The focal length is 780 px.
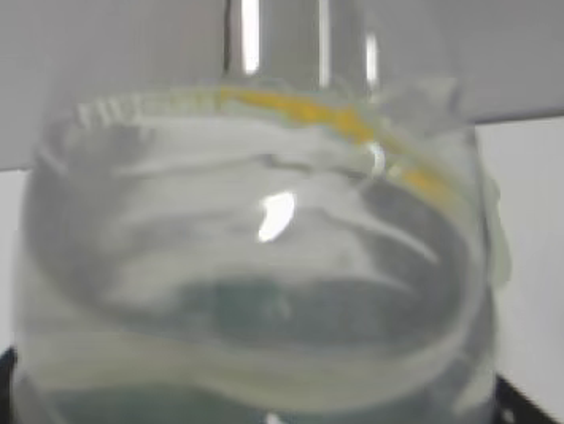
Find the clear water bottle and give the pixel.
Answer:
(253,302)

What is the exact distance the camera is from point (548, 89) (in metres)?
0.565

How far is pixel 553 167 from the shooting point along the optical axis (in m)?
0.541

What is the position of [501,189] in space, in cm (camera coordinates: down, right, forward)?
(-1.5, 14.1, 51.8)

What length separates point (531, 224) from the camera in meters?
0.495

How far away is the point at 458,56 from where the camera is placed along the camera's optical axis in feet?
1.734

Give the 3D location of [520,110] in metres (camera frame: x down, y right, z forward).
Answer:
(-0.073, 0.169, 0.573)

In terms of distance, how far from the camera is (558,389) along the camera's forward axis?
0.402m

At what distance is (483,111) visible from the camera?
56.6cm

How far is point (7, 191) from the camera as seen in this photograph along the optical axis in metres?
0.489

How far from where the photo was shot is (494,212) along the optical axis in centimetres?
50.0
